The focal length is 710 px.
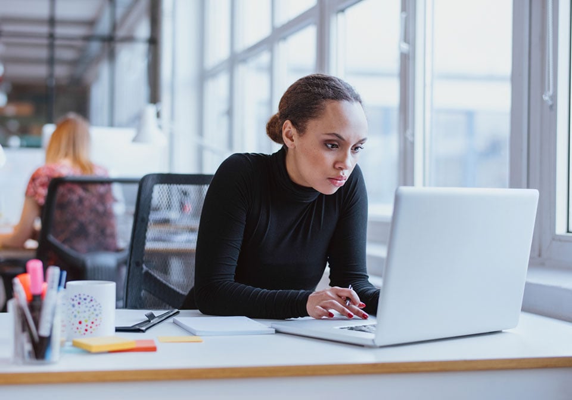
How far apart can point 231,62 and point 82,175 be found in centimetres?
246

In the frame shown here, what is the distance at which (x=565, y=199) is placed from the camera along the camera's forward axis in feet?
6.26

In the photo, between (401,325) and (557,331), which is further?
(557,331)

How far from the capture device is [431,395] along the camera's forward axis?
1135 millimetres

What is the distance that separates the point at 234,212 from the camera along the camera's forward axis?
1633 mm

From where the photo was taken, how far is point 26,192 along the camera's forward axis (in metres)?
3.15

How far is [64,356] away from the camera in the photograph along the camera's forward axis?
109 centimetres

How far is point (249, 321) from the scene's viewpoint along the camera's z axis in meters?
1.41

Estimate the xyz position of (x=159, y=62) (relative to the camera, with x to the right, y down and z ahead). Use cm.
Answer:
(-123, -134, 690)

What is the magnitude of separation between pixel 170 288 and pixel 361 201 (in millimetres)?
660

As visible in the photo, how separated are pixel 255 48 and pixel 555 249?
3075 mm

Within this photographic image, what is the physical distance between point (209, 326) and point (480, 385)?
1.65 feet

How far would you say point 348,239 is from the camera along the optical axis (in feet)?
5.86

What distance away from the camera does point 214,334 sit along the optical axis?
129 centimetres

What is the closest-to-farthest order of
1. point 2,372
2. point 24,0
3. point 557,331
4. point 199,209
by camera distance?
point 2,372 → point 557,331 → point 199,209 → point 24,0

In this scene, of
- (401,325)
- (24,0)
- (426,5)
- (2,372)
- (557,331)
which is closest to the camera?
(2,372)

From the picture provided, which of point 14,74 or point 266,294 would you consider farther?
point 14,74

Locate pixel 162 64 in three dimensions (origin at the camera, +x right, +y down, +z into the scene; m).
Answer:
(-1.19, -1.30, 6.79)

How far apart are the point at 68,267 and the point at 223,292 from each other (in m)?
1.42

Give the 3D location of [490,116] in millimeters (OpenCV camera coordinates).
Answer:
(682, -280, 2365)

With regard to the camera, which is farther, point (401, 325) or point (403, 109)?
point (403, 109)

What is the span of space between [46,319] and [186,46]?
18.3ft

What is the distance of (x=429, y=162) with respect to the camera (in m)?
2.66
